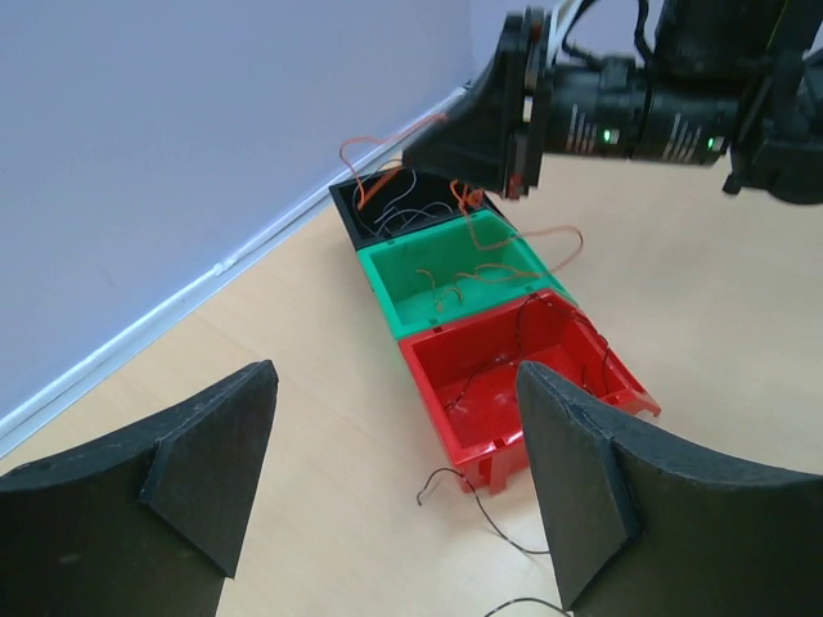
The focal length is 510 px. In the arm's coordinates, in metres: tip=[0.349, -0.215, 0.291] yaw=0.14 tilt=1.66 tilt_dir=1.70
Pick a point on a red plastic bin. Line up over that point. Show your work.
Red plastic bin: at (464, 363)
Spot straight below the gripper: (453, 613)
Offset right in the image ≈ 0.023 m
Offset up in the image ≈ 0.190 m
Image right, in the arm's axes = (cos(yaw), sin(yaw)) = (cos(0.14), sin(0.14)) = (0.990, 0.140)
Image up, in the arm's axes = (-sin(yaw), cos(yaw)) = (-0.140, 0.990)
Move = offset right × image right + offset up × image up = 0.023 × (0.990, 0.140) + 0.190 × (-0.140, 0.990) = (-0.004, 0.191) m
New position = tip + move = (0.349, -0.215) + (-0.004, 0.191) = (0.345, -0.024) m
Length of the move = √((-0.004)² + 0.191²) = 0.191 m
Lined up to begin with (within 0.02 m)? 0.191 ≥ 0.02, so no
